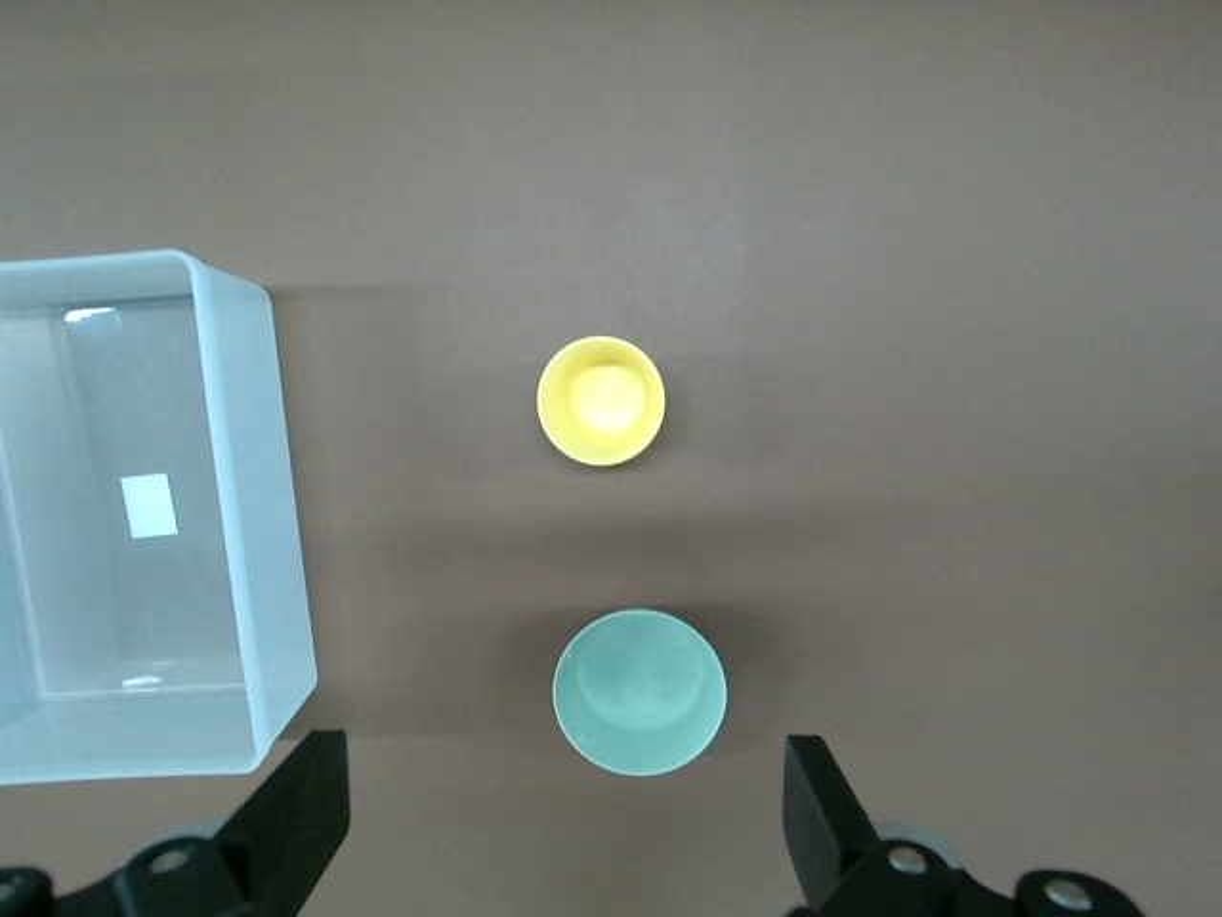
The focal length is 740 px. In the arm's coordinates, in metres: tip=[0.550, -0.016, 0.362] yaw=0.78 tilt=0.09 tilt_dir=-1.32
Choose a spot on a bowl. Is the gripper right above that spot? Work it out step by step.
Bowl: pixel (638, 692)
Going straight down, the gripper lands at: (626, 467)
Offset right in the picture ≈ 0.007 m
Offset up in the picture ≈ -0.167 m
Picture right, in the arm's axes = (cos(yaw), sin(yaw)) = (cos(0.78), sin(0.78)) = (0.711, 0.703)
Picture up, in the arm's axes = (-sin(yaw), cos(yaw)) = (-0.703, 0.711)
Move = offset right × picture right + offset up × picture up = 0.007 × (0.711, 0.703) + (-0.167) × (-0.703, 0.711) = (0.122, -0.114) m
Target = tip + move = (0.550, -0.016) + (0.122, -0.114) = (0.672, -0.130) m
Distance to move = √(0.122² + (-0.114)²) = 0.167 m
Lined up (within 0.02 m)? 0.167 ≥ 0.02, so no
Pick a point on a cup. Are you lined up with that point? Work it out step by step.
Cup: pixel (602, 402)
Going straight down, the gripper lands at: (626, 467)
Offset right in the picture ≈ -0.015 m
Offset up in the picture ≈ 0.047 m
Picture right, in the arm's axes = (cos(yaw), sin(yaw)) = (cos(0.78), sin(0.78)) = (0.711, 0.703)
Picture up, in the arm's axes = (-sin(yaw), cos(yaw)) = (-0.703, 0.711)
Move = offset right × picture right + offset up × picture up = -0.015 × (0.711, 0.703) + 0.047 × (-0.703, 0.711) = (-0.044, 0.023) m
Target = tip + move = (0.550, -0.016) + (-0.044, 0.023) = (0.506, 0.007) m
Distance to move = √((-0.044)² + 0.023²) = 0.050 m
Lined up (within 0.02 m)? 0.050 ≥ 0.02, so no
